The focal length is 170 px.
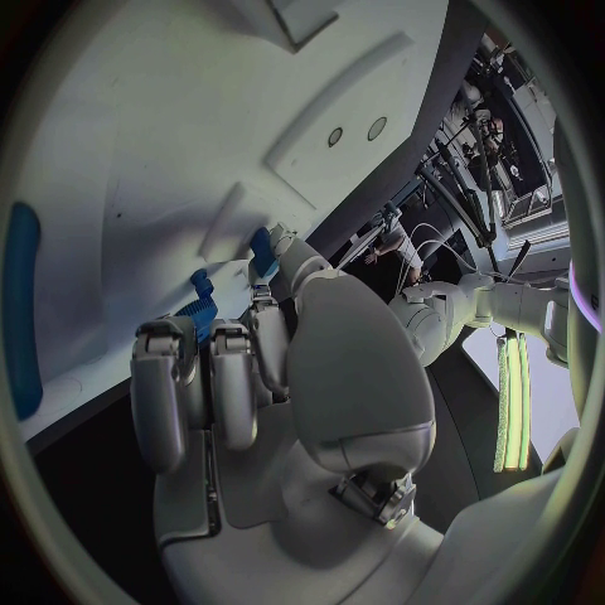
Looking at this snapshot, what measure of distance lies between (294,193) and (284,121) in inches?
2.32

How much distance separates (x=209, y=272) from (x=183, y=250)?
0.146ft

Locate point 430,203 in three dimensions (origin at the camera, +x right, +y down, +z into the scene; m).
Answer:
(1.009, -0.603, 0.973)

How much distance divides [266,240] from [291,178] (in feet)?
0.131

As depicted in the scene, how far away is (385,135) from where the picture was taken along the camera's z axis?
12.0 cm

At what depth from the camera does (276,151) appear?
8.0cm

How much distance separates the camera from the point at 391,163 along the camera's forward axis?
225mm

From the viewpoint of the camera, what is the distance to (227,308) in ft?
0.769

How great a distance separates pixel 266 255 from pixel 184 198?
65 millimetres

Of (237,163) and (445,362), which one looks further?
(445,362)

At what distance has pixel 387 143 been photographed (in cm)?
13.8

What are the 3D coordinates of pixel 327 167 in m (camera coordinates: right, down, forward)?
(0.023, -0.083, 0.114)

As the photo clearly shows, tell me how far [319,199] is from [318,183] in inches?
1.15

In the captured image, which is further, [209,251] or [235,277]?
[235,277]

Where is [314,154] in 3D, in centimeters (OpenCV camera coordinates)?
(1.1, -7.6, 9.3)

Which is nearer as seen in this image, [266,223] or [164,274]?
[164,274]

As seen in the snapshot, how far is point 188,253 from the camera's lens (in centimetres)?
9.6

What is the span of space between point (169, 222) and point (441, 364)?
8.263 ft

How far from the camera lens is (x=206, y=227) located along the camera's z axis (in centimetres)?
9.1

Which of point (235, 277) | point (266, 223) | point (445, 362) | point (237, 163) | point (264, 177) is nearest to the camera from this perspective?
point (237, 163)

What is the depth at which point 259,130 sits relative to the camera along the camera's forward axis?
0.214 feet

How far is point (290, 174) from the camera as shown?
96 millimetres

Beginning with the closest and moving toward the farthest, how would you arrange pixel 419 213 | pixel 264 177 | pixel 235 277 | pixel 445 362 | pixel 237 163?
pixel 237 163 → pixel 264 177 → pixel 235 277 → pixel 419 213 → pixel 445 362
